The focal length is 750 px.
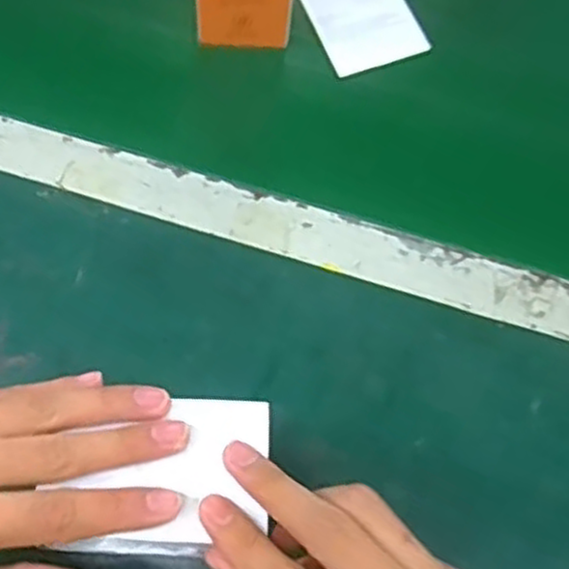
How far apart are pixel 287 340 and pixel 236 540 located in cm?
18.0

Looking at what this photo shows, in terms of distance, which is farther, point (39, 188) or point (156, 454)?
point (39, 188)

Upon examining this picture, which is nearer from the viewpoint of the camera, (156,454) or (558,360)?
(156,454)

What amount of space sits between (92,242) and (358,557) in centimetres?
27.2

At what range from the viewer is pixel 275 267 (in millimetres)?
477

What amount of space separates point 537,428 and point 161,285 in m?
0.236

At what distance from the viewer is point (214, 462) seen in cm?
31.7

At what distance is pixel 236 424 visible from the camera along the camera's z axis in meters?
0.324

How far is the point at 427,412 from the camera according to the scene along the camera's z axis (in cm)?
45.7

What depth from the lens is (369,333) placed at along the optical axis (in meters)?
0.468

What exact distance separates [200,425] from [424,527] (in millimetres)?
179

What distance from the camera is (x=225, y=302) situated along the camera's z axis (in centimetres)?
46.3

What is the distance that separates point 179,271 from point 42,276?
0.087m

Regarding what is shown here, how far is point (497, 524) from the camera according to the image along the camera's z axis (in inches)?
17.05

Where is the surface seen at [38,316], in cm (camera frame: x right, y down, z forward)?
(-15.2, 2.0, 45.1)

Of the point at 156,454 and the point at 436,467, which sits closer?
the point at 156,454

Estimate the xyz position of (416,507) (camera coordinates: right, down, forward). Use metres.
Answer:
(0.074, 0.127, 0.438)

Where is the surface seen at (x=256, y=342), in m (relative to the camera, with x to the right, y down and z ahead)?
(-0.018, 0.035, 0.457)

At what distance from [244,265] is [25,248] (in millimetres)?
141

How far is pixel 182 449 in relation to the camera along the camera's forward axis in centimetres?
31.5

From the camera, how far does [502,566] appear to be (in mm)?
424
